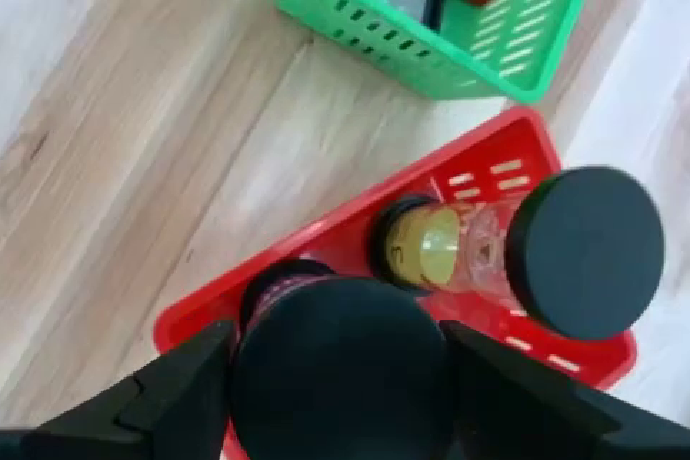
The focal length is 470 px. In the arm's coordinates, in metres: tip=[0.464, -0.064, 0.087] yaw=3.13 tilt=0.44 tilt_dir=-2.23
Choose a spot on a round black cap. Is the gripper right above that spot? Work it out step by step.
Round black cap: at (336, 370)
Where the gripper would land: (338, 338)
Gap right in the image ~ -0.007 m
Gap up in the image ~ -0.003 m
Image right, in the arm's axes = (cos(yaw), sin(yaw)) = (cos(3.13), sin(3.13)) = (-1.000, 0.012)
Image up, in the arm's axes = (-sin(yaw), cos(yaw)) = (-0.012, -1.000)
Move = gap right * image right + gap up * image up = -0.007 * (-1.000, 0.012) + (-0.003) * (-0.012, -1.000) = (0.007, 0.003) m
Goal = tip + move = (0.464, -0.064) + (0.007, 0.003) = (0.471, -0.061) m
Length of the move = sqrt(0.007**2 + 0.003**2) = 0.008 m
Lined up (within 0.02 m)? 0.008 < 0.02, so yes
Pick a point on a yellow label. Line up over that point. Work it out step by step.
Yellow label: at (436, 243)
Where the gripper would land: (338, 338)
Gap right in the image ~ 0.053 m
Gap up in the image ~ 0.024 m
Image right, in the arm's axes = (cos(yaw), sin(yaw)) = (cos(3.13), sin(3.13)) = (-1.000, 0.012)
Image up, in the arm's axes = (-sin(yaw), cos(yaw)) = (-0.012, -1.000)
Move = gap right * image right + gap up * image up = 0.053 * (-1.000, 0.012) + 0.024 * (-0.012, -1.000) = (-0.053, -0.023) m
Goal = tip + move = (0.464, -0.064) + (-0.053, -0.023) = (0.411, -0.087) m
Length of the move = sqrt((-0.053)**2 + (-0.023)**2) = 0.058 m
Lined up to begin with (within 0.02 m)? 0.058 >= 0.02, so no
